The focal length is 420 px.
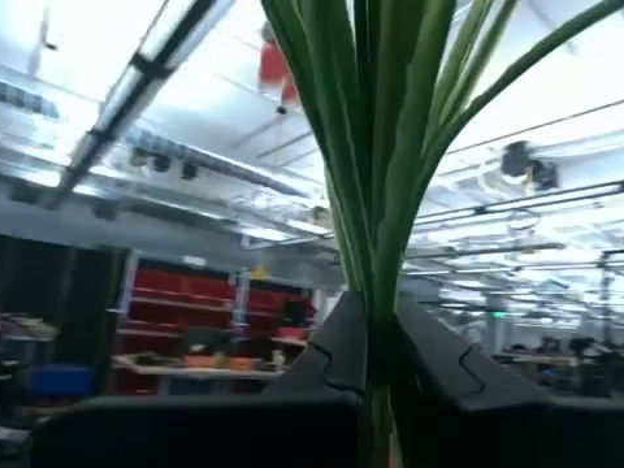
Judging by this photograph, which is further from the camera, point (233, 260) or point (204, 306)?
point (233, 260)

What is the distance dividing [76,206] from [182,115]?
1.575 meters

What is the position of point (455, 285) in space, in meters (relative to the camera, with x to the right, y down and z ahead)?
(1.593, 0.571, 4.569)

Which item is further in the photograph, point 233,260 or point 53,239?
point 233,260

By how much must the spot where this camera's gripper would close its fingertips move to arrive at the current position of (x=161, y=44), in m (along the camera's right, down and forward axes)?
(-0.796, -1.003, 2.120)

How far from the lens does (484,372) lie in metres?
0.064

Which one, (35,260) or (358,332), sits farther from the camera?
(35,260)

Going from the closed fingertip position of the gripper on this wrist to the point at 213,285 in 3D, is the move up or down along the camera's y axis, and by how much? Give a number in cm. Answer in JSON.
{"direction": "down", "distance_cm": 51.3}

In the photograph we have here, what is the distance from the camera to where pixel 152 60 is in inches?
92.05

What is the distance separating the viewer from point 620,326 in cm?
359.2

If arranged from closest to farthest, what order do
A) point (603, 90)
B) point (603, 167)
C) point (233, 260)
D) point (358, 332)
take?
point (358, 332)
point (603, 90)
point (603, 167)
point (233, 260)

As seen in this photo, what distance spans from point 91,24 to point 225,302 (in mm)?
2673

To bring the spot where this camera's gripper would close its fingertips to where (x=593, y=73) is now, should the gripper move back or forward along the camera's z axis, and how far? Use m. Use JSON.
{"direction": "forward", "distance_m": 2.696}

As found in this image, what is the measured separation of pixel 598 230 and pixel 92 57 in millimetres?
4555

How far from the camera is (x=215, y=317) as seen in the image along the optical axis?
424.5 cm

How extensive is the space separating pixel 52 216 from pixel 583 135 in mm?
4979

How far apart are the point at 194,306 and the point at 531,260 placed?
11.430 ft

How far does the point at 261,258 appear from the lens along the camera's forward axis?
4.927m

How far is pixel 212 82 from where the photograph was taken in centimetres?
336.3

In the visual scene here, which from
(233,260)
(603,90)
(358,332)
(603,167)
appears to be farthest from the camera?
(233,260)

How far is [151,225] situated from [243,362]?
6.509 ft

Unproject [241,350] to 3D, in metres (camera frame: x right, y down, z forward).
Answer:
(-0.633, 1.048, 3.811)

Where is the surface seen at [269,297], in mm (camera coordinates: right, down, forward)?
(-454, 687, 4602)

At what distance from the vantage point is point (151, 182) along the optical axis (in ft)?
15.240

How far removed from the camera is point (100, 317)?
3.915 metres

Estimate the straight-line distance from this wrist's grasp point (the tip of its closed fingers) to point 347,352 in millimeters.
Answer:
39

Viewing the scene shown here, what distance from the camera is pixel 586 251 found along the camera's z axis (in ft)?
13.058
